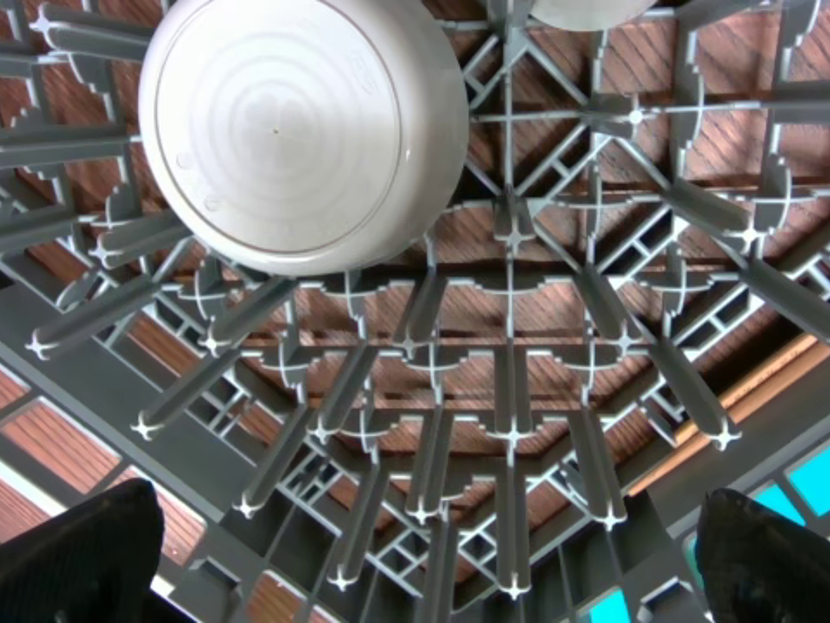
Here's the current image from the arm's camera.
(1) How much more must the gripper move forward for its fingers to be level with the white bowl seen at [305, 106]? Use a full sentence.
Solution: The along-axis distance from the fingertips to the white bowl seen at [305, 106] works out to 4.5 inches.
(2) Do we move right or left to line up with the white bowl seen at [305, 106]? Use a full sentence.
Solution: In this image, the white bowl seen at [305, 106] sits on the gripper's left.
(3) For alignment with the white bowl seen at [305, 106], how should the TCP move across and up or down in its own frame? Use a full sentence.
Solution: In the end effector's frame, pointing the fingers straight at the white bowl seen at [305, 106] calls for a shift of 1.5 inches left and 2.1 inches up.
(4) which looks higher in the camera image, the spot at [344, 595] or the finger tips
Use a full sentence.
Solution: In the camera image, the finger tips appear higher than the spot at [344, 595].
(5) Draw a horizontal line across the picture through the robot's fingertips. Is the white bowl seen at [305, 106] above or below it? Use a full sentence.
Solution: In the picture, the white bowl seen at [305, 106] is above the robot's fingertips.
